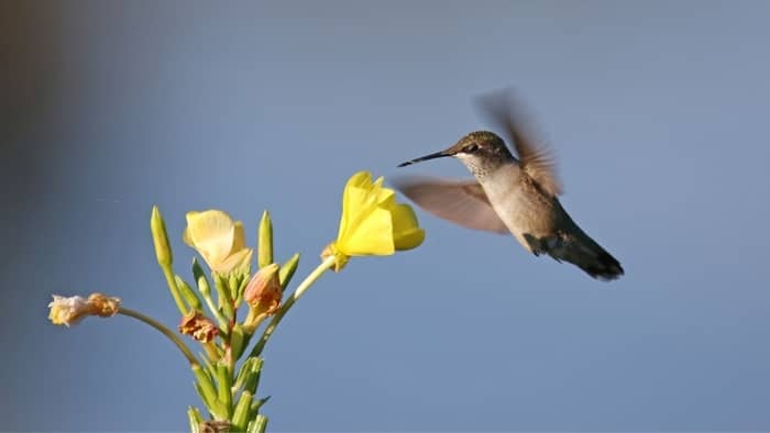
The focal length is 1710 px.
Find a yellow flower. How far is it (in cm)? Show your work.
Position in the image: (372, 222)
Edge pixels: (321, 254), (407, 204)
Span in pixels = √((407 - 321)² + (254 - 204)²) = 99 px
Physical span ≈ 2.5 cm
Depth = focal length · physical span / span in pixels = 1710 · 2.5 / 99 = 43.2 cm
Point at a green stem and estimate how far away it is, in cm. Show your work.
Position in the image: (290, 302)
Edge pixels: (250, 355), (332, 255)
Span in pixels = √((332 - 250)² + (355 - 255)²) = 129 px
Physical span ≈ 3.3 cm
Depth = focal length · physical span / span in pixels = 1710 · 3.3 / 129 = 43.7 cm
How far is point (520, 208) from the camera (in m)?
0.614
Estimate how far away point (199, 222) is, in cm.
42.2
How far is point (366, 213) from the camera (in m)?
0.428
